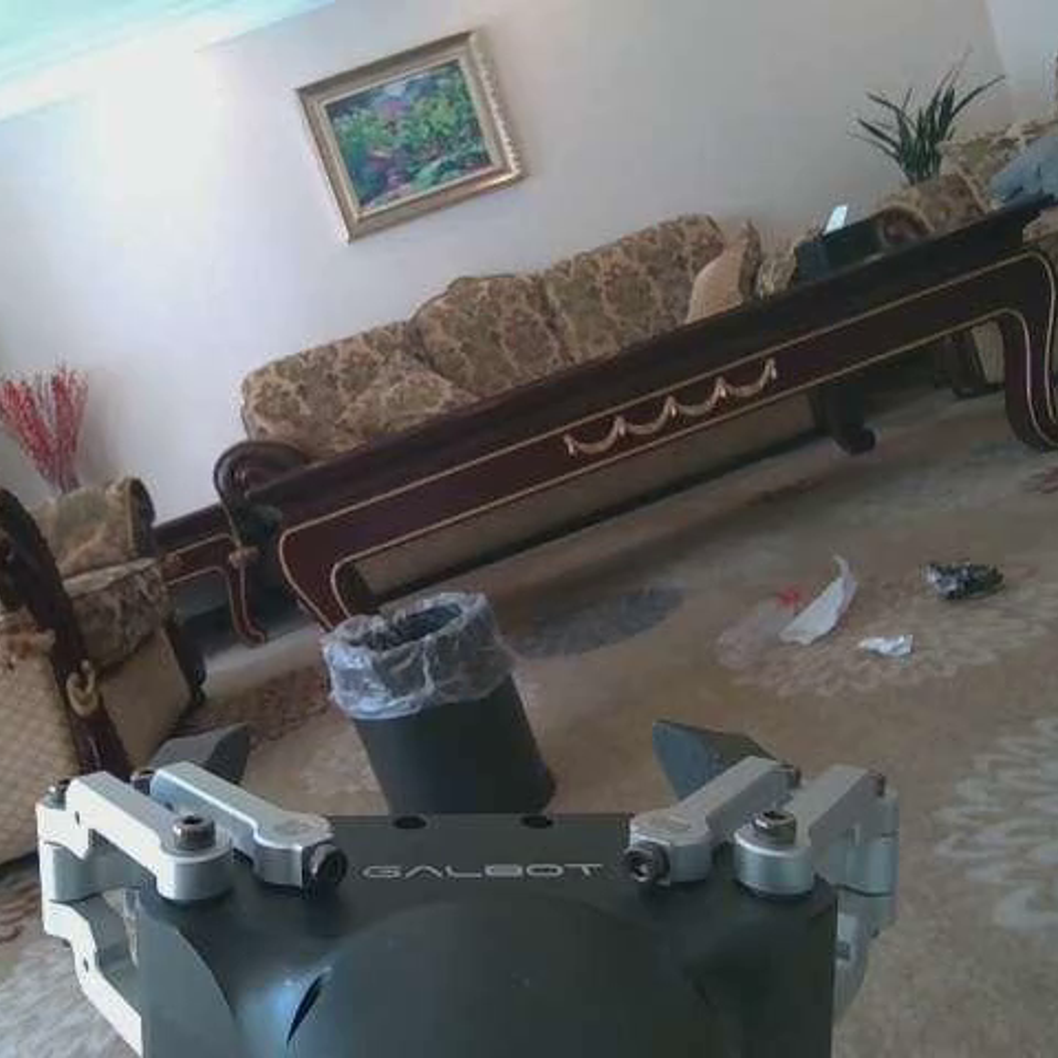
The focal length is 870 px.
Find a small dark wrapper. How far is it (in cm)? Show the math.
Location: (962, 578)
Opposite edges: (929, 581), (1001, 581)
Size in the image = 1001 - 929 = 72 px
Real size ~ 9.7 cm
Depth = focal length * real size / size in the image = 870 * 9.7 / 72 = 117.2 cm
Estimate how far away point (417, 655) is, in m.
1.038
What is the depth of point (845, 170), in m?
3.810
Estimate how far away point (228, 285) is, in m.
3.692
